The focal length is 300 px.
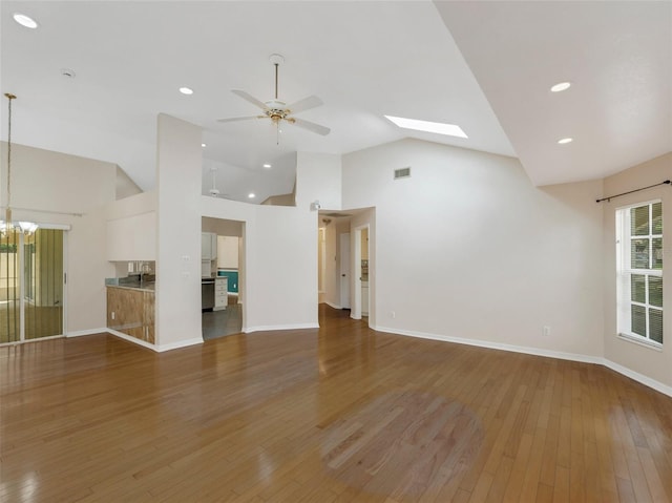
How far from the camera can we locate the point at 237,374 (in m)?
3.79

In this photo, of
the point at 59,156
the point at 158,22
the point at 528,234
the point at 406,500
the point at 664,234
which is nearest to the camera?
the point at 406,500

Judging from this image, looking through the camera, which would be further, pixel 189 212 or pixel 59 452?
pixel 189 212

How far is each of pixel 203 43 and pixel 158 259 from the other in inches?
125

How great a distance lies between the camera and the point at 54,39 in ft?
9.64

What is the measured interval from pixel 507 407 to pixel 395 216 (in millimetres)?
3682

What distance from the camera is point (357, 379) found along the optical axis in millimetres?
3635

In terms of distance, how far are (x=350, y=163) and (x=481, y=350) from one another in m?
4.29

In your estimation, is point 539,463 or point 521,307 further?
point 521,307

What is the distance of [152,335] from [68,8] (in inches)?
165

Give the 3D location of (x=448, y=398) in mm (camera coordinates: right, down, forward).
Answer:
(1189, 1548, 3152)

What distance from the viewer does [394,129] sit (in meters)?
5.16

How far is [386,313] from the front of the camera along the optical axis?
5973 mm

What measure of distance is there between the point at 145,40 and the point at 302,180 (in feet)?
11.7

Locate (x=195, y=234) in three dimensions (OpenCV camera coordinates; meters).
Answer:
(-2.42, -0.29, 5.16)

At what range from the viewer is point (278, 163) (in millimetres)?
7055

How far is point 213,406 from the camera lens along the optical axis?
116 inches

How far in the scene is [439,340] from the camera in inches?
209

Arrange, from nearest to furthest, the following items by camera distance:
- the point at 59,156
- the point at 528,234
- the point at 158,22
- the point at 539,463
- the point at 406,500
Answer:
the point at 406,500 < the point at 539,463 < the point at 158,22 < the point at 528,234 < the point at 59,156

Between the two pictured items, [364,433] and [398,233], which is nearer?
[364,433]

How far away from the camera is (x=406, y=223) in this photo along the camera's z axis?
5715 mm

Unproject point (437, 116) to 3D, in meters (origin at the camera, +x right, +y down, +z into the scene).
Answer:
(1.34, -1.79, 3.95)

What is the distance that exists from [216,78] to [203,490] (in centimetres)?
403
